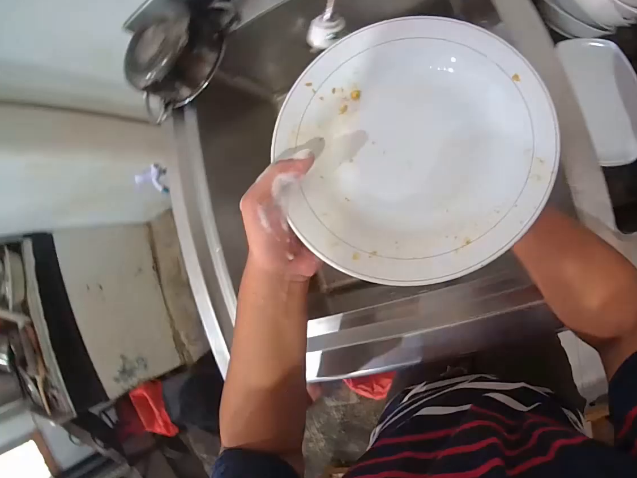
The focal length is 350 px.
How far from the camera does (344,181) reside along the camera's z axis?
0.286 meters

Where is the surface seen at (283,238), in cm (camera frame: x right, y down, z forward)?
(-2.7, -0.1, 27.3)

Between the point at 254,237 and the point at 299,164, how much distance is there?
0.216 feet

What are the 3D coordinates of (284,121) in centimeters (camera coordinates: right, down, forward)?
(-3.2, -10.0, 28.8)

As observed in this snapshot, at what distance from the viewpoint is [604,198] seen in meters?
0.300

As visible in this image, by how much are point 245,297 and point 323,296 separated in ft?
1.577

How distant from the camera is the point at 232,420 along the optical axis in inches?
12.78

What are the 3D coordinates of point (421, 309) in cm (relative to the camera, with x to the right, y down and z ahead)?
(12.7, 8.9, 41.7)

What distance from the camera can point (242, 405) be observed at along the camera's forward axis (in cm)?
31.6

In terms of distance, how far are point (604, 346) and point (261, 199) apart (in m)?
0.355

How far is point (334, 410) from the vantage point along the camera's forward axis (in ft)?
5.088

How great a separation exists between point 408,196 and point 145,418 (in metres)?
2.112

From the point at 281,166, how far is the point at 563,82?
0.346m

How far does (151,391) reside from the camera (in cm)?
175.0

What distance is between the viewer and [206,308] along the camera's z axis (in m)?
0.543

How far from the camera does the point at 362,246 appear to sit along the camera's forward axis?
25.6 cm

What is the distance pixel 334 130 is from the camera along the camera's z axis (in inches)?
11.54
